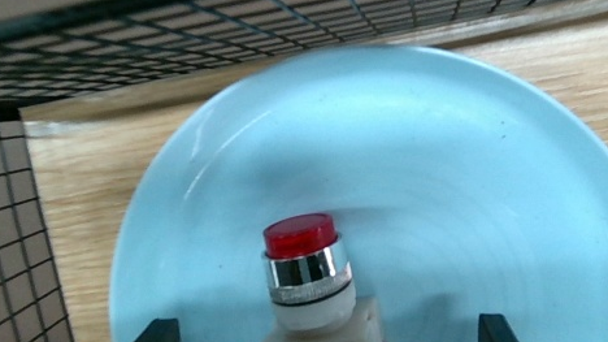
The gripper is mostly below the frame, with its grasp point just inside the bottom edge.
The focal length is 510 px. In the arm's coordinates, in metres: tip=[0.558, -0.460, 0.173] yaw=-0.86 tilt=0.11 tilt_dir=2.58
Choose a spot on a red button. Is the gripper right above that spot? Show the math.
Red button: at (315, 320)
Spot straight below the gripper: (332, 327)
Error right in the picture ≈ -0.004 m
Error up in the picture ≈ 0.006 m
Picture right, in the arm's axes = (cos(yaw), sin(yaw)) = (cos(-0.86), sin(-0.86)) = (0.652, -0.758)
Picture up, in the arm's axes = (-sin(yaw), cos(yaw)) = (0.758, 0.652)
Move = error right × picture right + error up × picture up = -0.004 × (0.652, -0.758) + 0.006 × (0.758, 0.652) = (0.002, 0.007) m
Target = tip + move = (0.558, -0.460) + (0.002, 0.007) = (0.560, -0.453) m
Distance to move = √(0.002² + 0.007²) = 0.007 m
Lined up (within 0.02 m)? 0.007 < 0.02, so yes
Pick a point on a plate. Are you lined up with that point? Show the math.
Plate: at (503, 210)
Spot straight below the gripper: (332, 327)
Error right in the picture ≈ 0.057 m
Error up in the picture ≈ 0.034 m
Picture right, in the arm's axes = (cos(yaw), sin(yaw)) = (cos(-0.86), sin(-0.86)) = (0.652, -0.758)
Picture up, in the arm's axes = (-sin(yaw), cos(yaw)) = (0.758, 0.652)
Move = error right × picture right + error up × picture up = 0.057 × (0.652, -0.758) + 0.034 × (0.758, 0.652) = (0.063, -0.021) m
Target = tip + move = (0.558, -0.460) + (0.063, -0.021) = (0.621, -0.481) m
Distance to move = √(0.063² + (-0.021)²) = 0.066 m
Lined up (within 0.02 m)? 0.066 ≥ 0.02, so no
